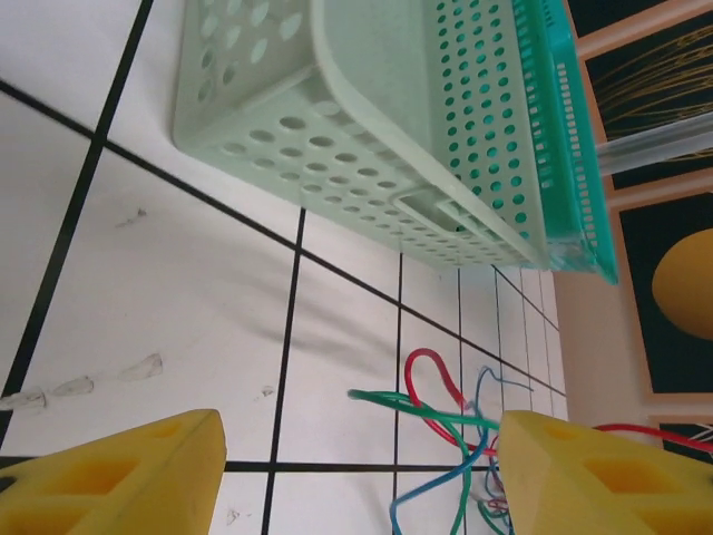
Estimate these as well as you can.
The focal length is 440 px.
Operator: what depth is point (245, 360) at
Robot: approximately 7.1 in
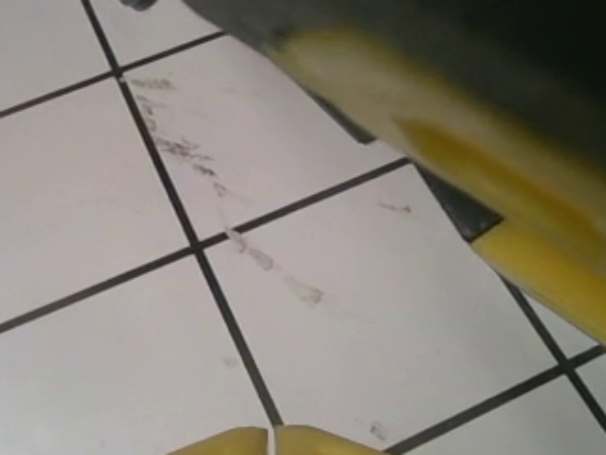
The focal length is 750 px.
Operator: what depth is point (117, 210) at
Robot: approximately 11.7 in
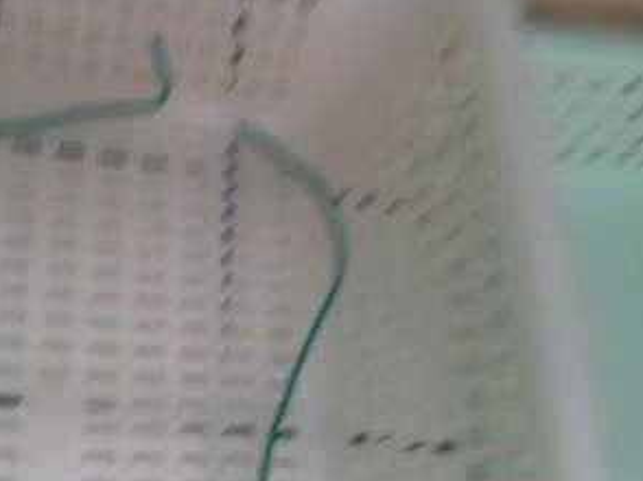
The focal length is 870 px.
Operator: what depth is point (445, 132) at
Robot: approximately 11.3 in
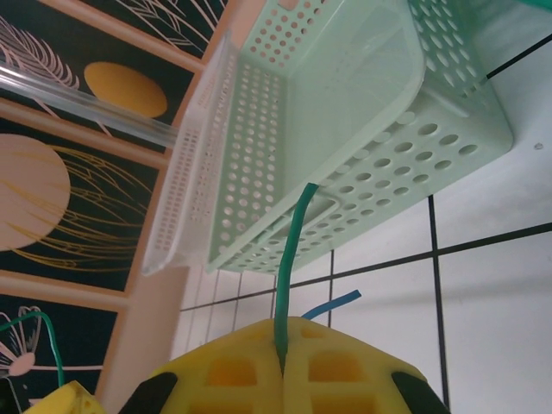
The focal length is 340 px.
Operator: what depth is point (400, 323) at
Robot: approximately 8.1 in
